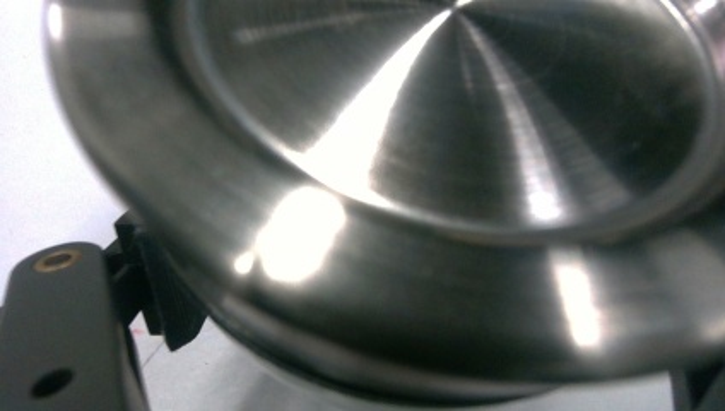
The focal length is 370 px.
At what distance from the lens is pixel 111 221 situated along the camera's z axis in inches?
5.48

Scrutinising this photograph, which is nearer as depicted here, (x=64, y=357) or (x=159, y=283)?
(x=64, y=357)

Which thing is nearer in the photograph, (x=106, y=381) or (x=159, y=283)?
(x=106, y=381)

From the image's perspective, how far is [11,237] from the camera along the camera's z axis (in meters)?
0.135

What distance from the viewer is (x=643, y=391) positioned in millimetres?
96

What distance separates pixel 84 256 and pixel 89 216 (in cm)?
9.0

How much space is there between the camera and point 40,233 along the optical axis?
0.445 ft

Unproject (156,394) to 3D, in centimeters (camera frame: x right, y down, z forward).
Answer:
(-6.4, 5.8, 11.3)

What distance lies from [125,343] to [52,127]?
15.2 cm

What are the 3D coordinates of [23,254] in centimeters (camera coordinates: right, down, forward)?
(-12.2, 1.7, 13.2)

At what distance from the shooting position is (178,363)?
11.8 cm

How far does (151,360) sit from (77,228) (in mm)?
59

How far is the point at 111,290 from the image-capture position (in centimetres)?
6.0

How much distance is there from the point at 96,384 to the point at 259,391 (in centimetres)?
7.5

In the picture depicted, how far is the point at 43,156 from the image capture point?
15.1 cm

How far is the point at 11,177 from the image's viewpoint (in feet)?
0.479
